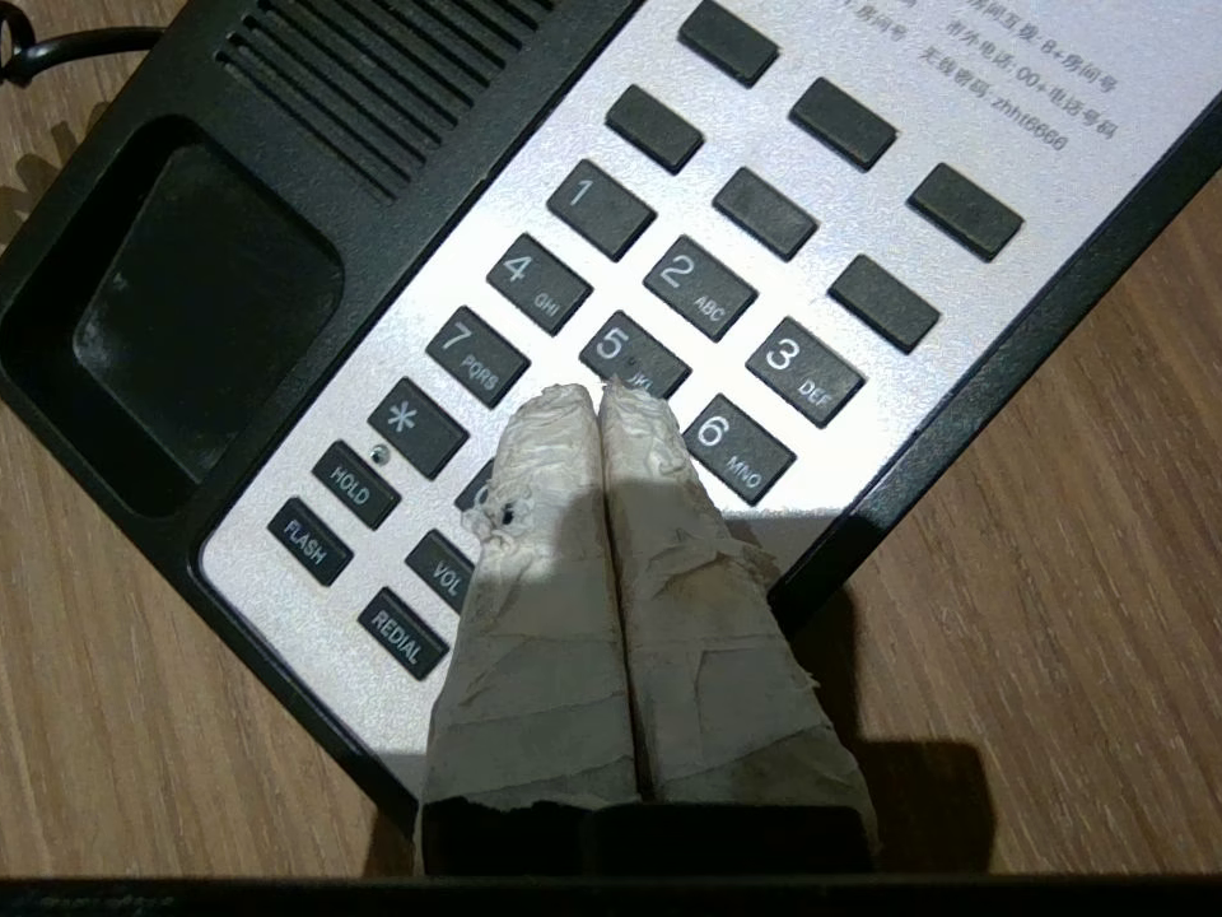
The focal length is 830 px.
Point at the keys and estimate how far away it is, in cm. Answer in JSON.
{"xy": [642, 350], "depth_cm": 12.5}
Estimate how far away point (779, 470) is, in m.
0.120
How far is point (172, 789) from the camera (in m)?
0.170
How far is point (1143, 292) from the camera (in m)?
0.157
